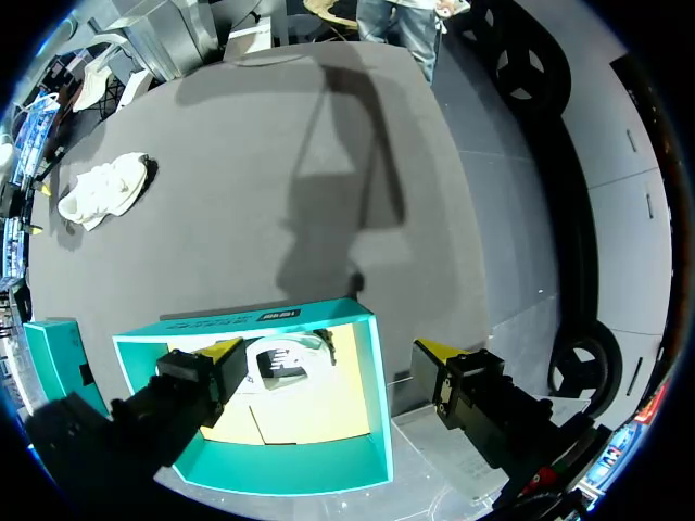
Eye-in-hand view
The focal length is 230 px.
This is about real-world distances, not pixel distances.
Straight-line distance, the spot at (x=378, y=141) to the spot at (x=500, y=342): 159.1 centimetres.
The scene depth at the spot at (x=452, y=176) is 40.5 centimetres.
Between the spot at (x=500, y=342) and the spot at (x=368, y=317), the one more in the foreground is the spot at (x=368, y=317).
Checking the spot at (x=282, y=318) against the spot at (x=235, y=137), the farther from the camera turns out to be the spot at (x=235, y=137).
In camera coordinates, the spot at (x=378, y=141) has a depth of 39.0 centimetres.
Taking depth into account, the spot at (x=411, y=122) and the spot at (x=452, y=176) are 14.2 centimetres apart.
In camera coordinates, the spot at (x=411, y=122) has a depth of 40.0 centimetres.
